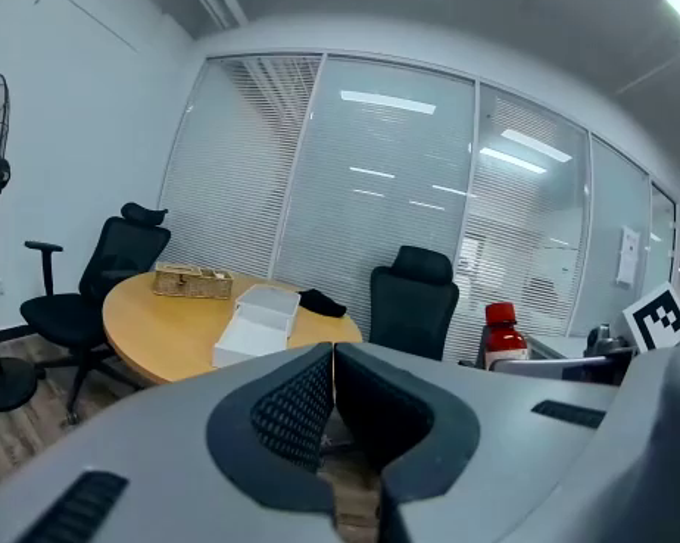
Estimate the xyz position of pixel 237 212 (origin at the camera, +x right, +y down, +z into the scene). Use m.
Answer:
(-0.662, -0.369, 1.308)

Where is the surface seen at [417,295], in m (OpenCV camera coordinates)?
(0.407, 0.130, 1.156)

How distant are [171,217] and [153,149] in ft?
1.758

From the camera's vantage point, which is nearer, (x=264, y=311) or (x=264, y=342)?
(x=264, y=342)

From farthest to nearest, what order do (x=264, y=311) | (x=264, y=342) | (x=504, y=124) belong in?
(x=504, y=124) → (x=264, y=311) → (x=264, y=342)

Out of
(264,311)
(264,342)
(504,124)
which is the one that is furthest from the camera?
(504,124)

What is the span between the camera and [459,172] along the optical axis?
1.179 meters

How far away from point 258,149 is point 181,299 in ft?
3.466

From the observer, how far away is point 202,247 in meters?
1.354

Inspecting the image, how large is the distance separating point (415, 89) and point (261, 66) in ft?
3.757

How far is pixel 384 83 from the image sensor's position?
1127 millimetres

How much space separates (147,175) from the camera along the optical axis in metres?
1.189

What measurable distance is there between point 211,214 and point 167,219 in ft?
1.374

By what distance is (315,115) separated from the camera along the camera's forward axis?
1.191 metres

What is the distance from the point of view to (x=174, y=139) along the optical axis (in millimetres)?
1256

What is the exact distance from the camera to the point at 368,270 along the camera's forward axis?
4.251ft

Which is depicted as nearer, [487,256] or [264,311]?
[264,311]

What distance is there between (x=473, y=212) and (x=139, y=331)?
1607 millimetres

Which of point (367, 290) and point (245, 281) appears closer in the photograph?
point (245, 281)

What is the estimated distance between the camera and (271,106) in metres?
1.204

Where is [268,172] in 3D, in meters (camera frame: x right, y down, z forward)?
(-0.453, -0.618, 1.265)

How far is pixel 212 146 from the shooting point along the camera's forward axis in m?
1.265

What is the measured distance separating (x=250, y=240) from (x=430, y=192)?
1143 mm
